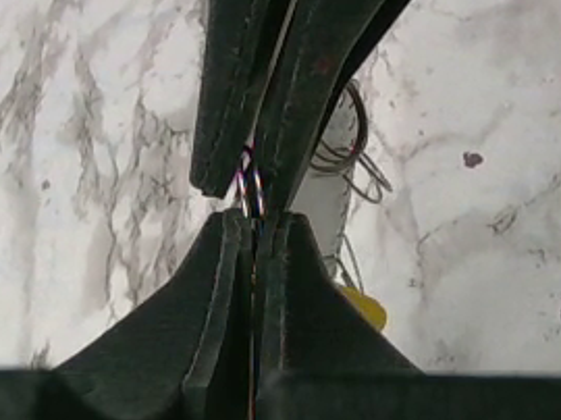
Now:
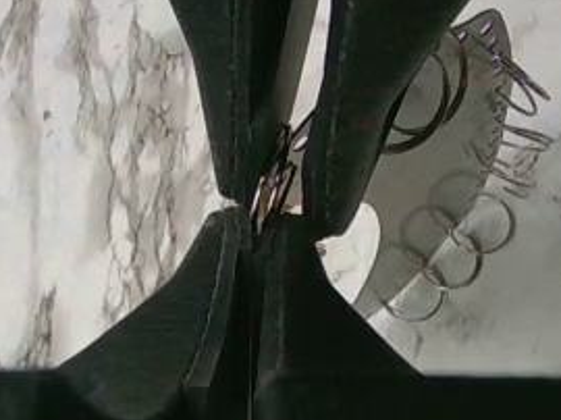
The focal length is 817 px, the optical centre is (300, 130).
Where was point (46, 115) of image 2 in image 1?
[45, 185]
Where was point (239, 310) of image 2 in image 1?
on the gripper
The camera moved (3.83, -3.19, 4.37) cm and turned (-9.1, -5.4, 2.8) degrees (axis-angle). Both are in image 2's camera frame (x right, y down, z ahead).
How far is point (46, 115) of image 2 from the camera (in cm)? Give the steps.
Match in image 1: (45, 185)
Lens distortion: small
With the camera's turn undone = (45, 185) rotated by (9.1, 5.4, -2.8) degrees = (127, 65)
Shift in x = 127 − 46 = 81 px
Pixels from centre = 127 − 300 = -173 px
Depth = (focal length × move right − pixels from centre × move ahead) / shift = (817 × 3.83 − (-173) × 4.37) / 81 = (3129.11 − (-756.01)) / 81 = 3885.12 / 81 = 48.0 cm
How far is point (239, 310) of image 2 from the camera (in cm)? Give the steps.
Match in image 1: it moves with the camera, so can't triangulate
Depth ≈ 9.9 cm
